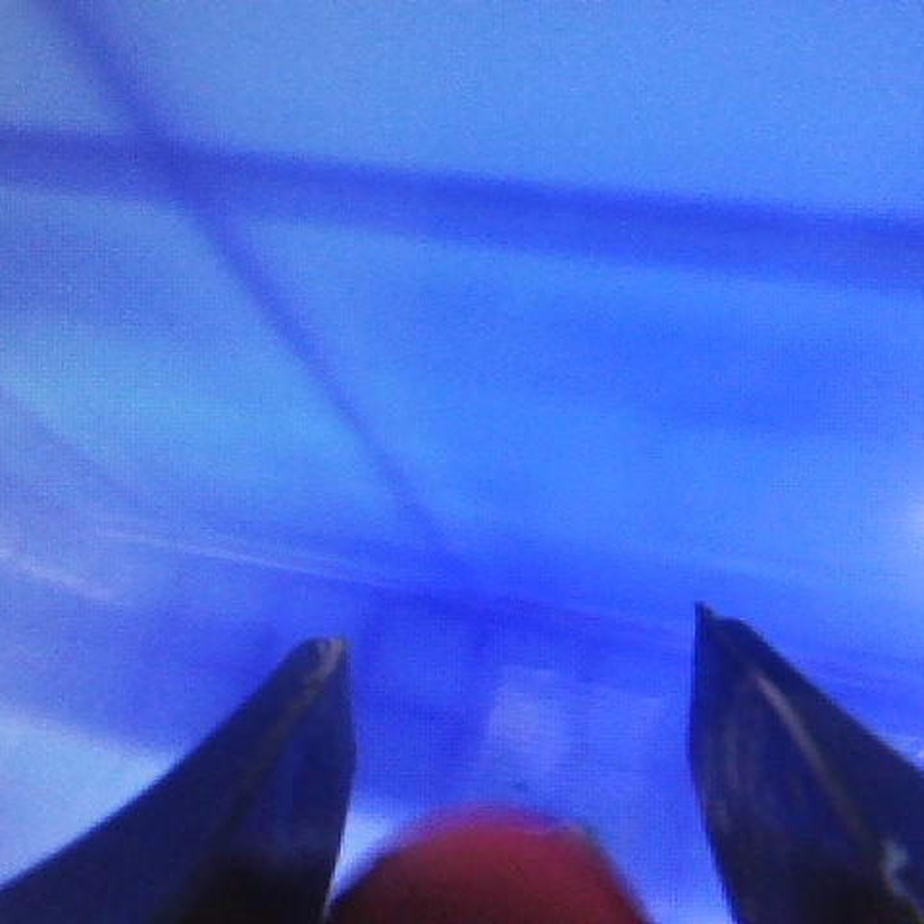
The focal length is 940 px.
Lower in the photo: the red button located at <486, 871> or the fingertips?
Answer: The red button located at <486, 871>
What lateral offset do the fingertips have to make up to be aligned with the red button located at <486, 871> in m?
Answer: Left: 0.004 metres
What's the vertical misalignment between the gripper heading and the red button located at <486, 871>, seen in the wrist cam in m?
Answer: Down: 0.014 metres
